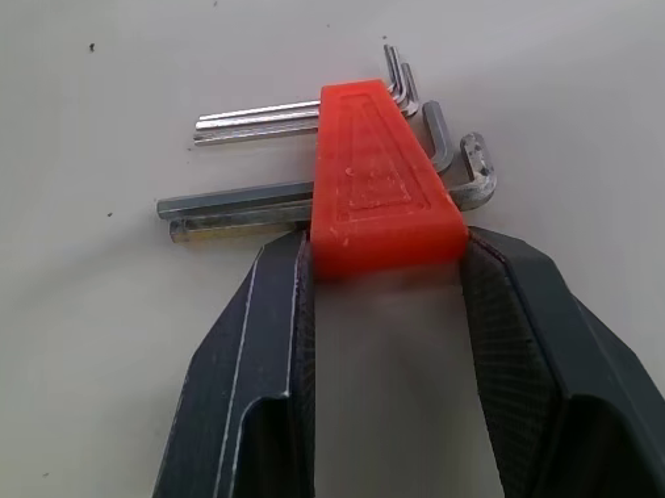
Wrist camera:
1. What is the distance between the surface at <450, 225> and the surface at <502, 270>, measured point to point in inches? Use a full sentence.
A string stretched from the surface at <450, 225> to the surface at <502, 270> would measure 0.6 inches.
2. Which of these two is further from the camera: the surface at <36, 270>, the surface at <208, 368>? Use a full sentence.
Checking the surface at <36, 270> against the surface at <208, 368>, the farther from the camera turns out to be the surface at <36, 270>.
3. Of the two, the surface at <450, 225> and the surface at <301, 196>, which one is farther back? Use a full sentence.
Between the surface at <450, 225> and the surface at <301, 196>, the one lying at greater depth is the surface at <301, 196>.
4. Estimate how far from the lens the surface at <455, 213> is. Give it in inches. Use a full sentence.
Measured from the camera, the surface at <455, 213> is 3.5 inches away.
5. Need depth of the surface at <171, 293> from the camera. Give it in inches. Tell me briefly.
The surface at <171, 293> sits 4.1 inches from the camera.
6. Range to the surface at <502, 270> in inches? Use a full sentence.
The camera sees the surface at <502, 270> at a depth of 2.9 inches.
